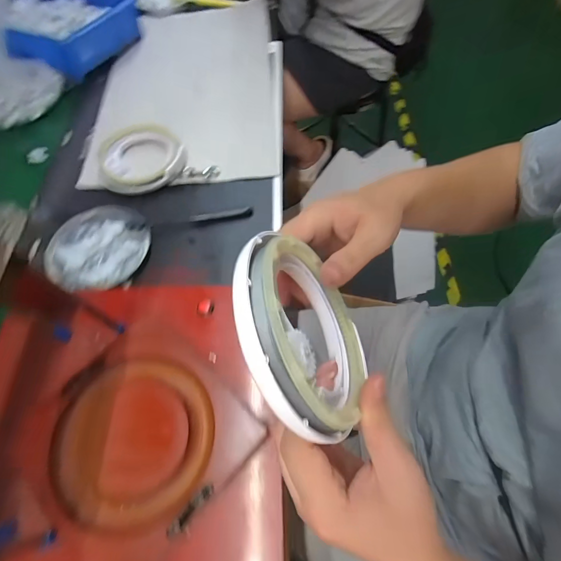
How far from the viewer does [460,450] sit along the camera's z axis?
351mm

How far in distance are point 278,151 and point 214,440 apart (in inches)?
30.24

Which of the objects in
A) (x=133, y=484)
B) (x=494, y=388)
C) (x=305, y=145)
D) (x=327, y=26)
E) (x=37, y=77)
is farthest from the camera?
(x=305, y=145)

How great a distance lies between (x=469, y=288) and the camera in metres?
1.183

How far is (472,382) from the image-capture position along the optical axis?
0.351 meters

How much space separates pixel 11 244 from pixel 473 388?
0.427m

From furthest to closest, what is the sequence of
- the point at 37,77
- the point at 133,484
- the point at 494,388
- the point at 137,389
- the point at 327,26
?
the point at 327,26 > the point at 37,77 > the point at 494,388 > the point at 137,389 > the point at 133,484

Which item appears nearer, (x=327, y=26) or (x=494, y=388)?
(x=494, y=388)

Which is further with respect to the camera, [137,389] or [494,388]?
[494,388]

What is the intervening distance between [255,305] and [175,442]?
6.96 inches

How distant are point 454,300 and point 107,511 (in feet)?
4.090

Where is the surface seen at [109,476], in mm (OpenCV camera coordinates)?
(-136, 156, 248)

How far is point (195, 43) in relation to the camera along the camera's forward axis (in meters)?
0.727

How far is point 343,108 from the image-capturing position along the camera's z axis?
101.6cm

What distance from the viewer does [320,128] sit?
132.5 centimetres

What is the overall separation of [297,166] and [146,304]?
95.8 centimetres

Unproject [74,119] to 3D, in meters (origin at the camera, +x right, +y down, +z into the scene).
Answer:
(-0.404, -0.315, 0.633)

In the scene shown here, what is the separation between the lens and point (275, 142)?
844 millimetres

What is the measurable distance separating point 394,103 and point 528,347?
1.744 metres

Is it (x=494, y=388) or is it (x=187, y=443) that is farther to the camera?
(x=494, y=388)

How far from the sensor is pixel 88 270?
416 millimetres

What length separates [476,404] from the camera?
1.111ft

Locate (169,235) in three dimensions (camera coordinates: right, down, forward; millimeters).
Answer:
(-151, -61, 433)
